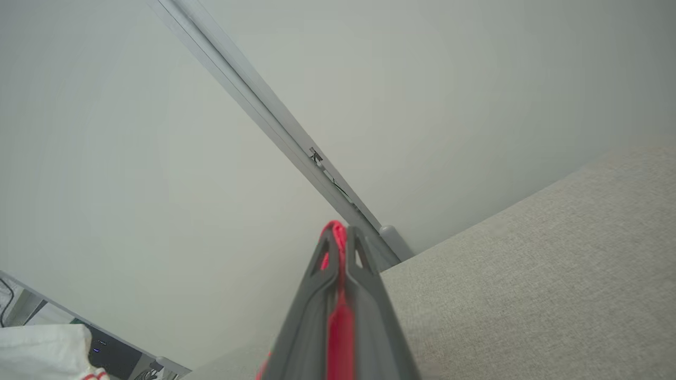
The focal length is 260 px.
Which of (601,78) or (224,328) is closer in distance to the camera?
(601,78)

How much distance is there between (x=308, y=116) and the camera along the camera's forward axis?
512 mm

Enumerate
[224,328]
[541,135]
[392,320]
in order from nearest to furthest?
[392,320], [541,135], [224,328]

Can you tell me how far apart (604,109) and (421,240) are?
1.405 feet

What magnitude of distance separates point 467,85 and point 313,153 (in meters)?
0.315

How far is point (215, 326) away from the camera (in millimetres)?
857

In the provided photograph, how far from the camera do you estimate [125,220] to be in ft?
2.181

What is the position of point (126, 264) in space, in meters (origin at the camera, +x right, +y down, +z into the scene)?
(-0.612, 0.153, 0.739)

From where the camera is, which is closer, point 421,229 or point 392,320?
point 392,320

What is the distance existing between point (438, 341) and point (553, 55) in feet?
1.675

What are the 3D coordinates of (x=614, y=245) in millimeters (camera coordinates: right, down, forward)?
(227, 28, 204)

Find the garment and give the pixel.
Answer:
[339, 322]

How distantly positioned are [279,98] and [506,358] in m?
0.512

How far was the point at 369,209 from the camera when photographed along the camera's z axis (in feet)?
1.984

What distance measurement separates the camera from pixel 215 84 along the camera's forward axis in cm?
49.7

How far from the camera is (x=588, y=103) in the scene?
45.6 cm

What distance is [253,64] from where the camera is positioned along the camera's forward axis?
476 mm

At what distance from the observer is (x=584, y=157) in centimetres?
50.2
